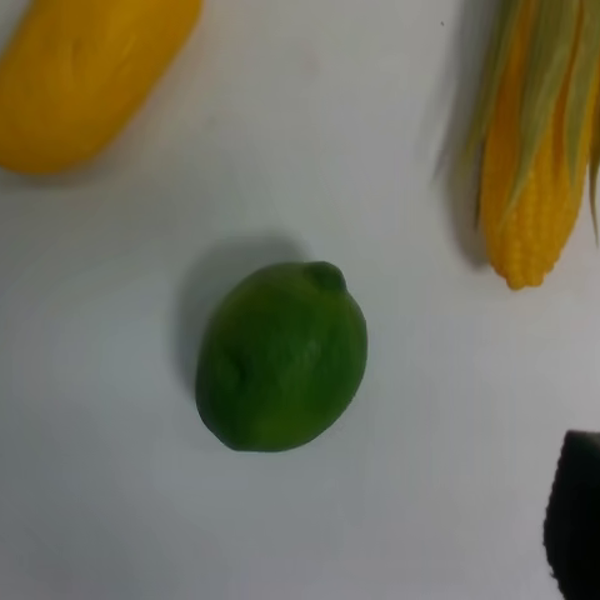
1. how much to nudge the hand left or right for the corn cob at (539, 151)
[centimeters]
11 centimeters right
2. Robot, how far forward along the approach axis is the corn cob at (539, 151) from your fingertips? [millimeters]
164 millimeters
